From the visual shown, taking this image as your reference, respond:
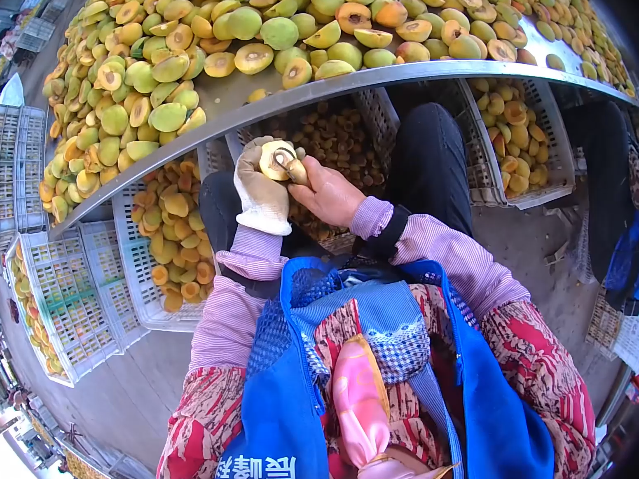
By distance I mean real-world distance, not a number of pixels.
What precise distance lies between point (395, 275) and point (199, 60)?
1.462 feet

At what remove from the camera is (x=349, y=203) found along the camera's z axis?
291 millimetres

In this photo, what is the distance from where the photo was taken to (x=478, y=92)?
46.5 cm

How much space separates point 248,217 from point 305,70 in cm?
22.9

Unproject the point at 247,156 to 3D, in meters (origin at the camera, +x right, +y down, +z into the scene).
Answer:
(-0.090, -0.107, 0.303)

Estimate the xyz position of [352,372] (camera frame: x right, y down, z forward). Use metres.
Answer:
(0.026, 0.095, 0.163)

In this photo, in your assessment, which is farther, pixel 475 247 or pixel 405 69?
pixel 405 69

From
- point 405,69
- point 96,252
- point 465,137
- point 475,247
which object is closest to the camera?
point 475,247

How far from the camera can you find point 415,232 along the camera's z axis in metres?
0.269

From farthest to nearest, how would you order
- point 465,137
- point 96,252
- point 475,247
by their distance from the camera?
point 96,252 → point 465,137 → point 475,247

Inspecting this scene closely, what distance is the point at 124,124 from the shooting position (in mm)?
340

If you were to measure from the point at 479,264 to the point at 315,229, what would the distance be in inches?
21.32

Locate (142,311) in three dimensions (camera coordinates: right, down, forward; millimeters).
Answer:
(-541, 222, 619)

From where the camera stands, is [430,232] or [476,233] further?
[476,233]

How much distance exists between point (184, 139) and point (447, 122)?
0.391 metres

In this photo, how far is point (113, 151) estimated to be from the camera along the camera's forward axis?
35.0 cm

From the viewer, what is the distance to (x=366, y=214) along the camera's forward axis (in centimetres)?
28.2

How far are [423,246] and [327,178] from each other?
139 millimetres

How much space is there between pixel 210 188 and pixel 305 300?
0.206 m

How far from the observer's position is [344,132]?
2.334ft

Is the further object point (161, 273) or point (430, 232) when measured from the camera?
point (161, 273)

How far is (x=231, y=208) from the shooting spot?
1.068 ft

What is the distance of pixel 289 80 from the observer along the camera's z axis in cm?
32.7
